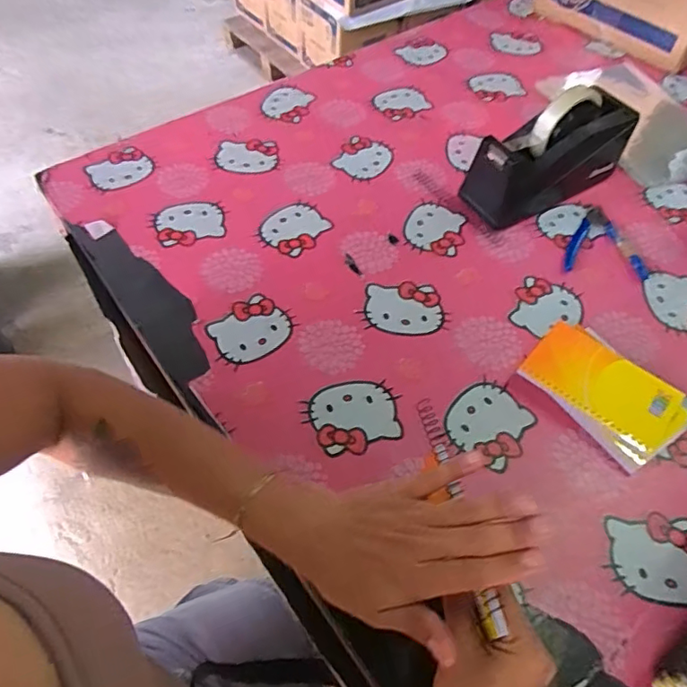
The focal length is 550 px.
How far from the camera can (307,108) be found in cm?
80.9

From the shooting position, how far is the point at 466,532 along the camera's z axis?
0.352m

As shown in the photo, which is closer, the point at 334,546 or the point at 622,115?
the point at 334,546

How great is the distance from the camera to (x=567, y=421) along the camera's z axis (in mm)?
518

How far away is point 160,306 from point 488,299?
1.167 feet

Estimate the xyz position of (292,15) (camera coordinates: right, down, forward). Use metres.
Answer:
(-0.213, -1.375, 2.307)

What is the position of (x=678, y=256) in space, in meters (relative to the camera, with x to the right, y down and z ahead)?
(0.397, -0.102, 0.651)

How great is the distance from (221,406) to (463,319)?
264 mm

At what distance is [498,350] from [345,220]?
0.244 meters

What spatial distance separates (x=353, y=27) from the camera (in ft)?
7.037

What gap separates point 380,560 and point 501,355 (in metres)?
0.270

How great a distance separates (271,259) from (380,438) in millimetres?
251

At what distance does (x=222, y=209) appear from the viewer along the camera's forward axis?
674 millimetres

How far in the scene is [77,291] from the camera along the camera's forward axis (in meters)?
1.793

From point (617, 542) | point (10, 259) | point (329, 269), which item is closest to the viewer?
point (617, 542)

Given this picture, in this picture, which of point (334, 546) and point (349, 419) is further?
point (349, 419)

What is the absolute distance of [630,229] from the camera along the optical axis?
0.676 metres

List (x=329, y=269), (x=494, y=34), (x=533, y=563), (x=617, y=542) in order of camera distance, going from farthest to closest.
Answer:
(x=494, y=34) → (x=329, y=269) → (x=617, y=542) → (x=533, y=563)

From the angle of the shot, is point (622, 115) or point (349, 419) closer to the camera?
point (349, 419)

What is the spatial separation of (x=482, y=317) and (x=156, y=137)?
1.681 feet

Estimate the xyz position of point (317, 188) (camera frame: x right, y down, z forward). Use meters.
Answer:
(-0.033, -0.197, 0.701)

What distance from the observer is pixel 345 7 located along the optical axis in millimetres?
2061

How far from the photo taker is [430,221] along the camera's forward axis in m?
0.670
